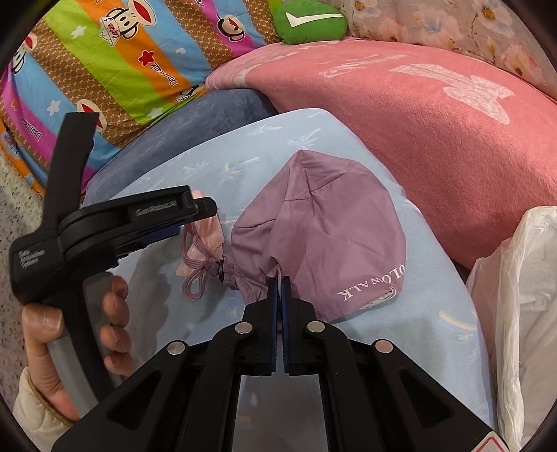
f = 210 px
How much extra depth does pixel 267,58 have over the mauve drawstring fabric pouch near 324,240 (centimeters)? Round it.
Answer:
45 cm
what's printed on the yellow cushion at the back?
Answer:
the cushion is green, with a pale swoosh
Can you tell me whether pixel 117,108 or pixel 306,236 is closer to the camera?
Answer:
Pixel 306,236
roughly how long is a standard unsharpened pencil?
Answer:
it's about 19 cm, or roughly 7.5 inches long.
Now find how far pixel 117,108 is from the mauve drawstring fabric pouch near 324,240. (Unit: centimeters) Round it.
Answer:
92 cm
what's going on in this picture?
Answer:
a hand on the left holds a black and grey device while dark gripper jaws reach toward a mauve drawstring pouch lying on a pale blue surface, with coral upholstery and colourful fabric behind.
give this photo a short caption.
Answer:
a gripper closing in on a soft little drawstring bag.
